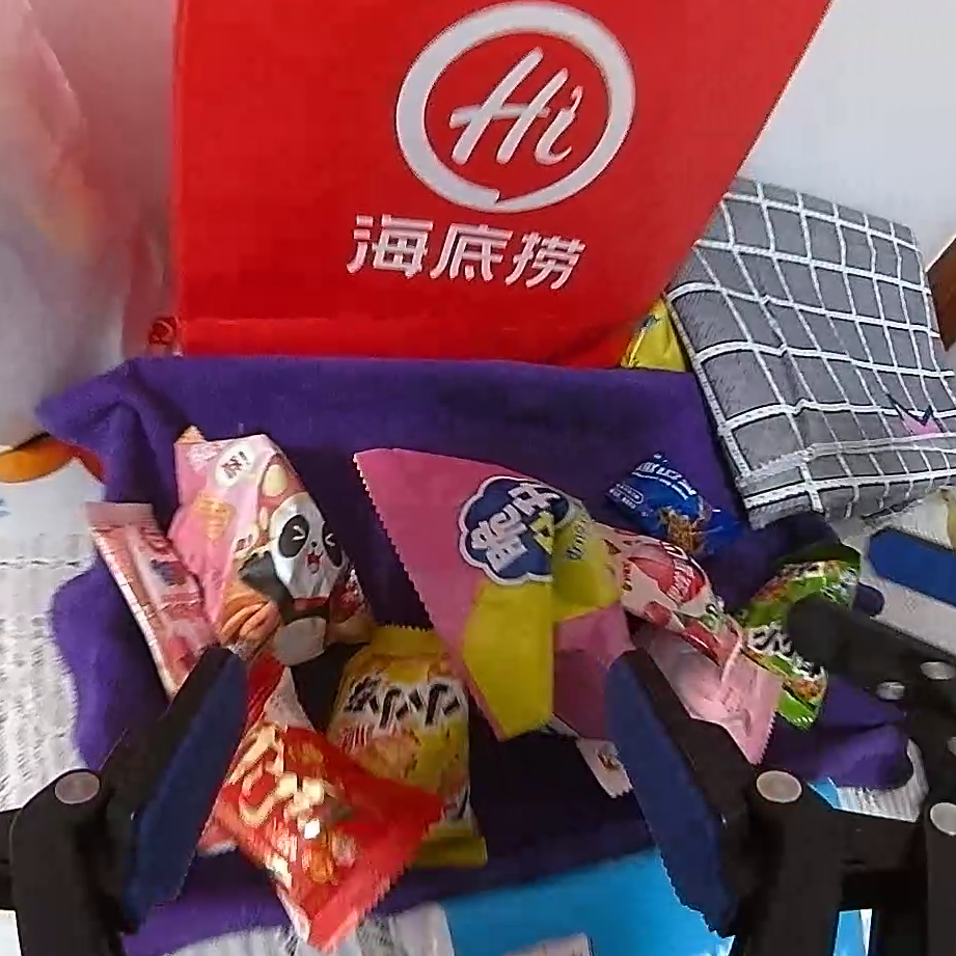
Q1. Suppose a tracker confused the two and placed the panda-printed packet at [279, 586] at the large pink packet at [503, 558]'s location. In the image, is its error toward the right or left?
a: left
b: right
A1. b

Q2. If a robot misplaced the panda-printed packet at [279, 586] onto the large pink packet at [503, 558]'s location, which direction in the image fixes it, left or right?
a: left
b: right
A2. a

